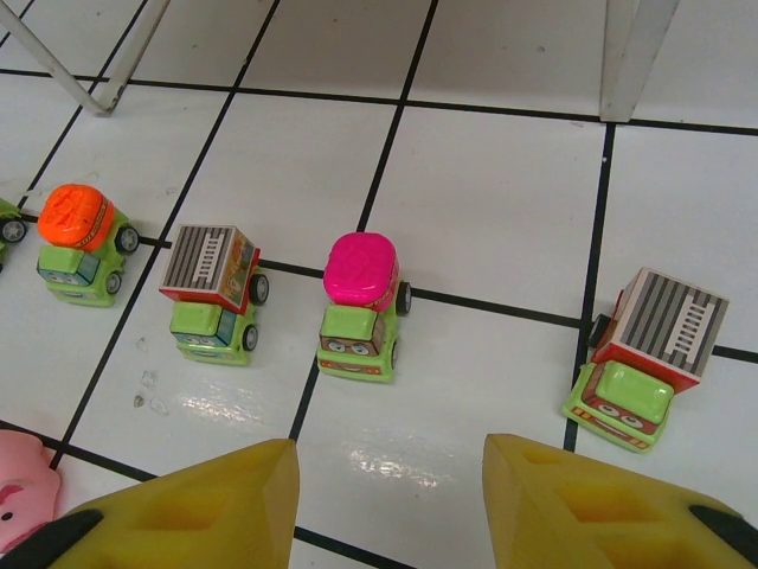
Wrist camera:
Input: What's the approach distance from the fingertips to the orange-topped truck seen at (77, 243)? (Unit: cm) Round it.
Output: 12 centimetres
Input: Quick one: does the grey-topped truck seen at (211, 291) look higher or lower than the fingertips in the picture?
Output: Higher
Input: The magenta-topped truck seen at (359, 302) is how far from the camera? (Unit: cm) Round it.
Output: 17 centimetres
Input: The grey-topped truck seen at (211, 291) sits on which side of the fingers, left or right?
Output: Left
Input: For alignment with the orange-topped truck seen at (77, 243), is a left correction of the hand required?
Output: Yes
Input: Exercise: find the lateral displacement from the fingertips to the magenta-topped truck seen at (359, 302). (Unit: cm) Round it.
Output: 1 centimetre to the left
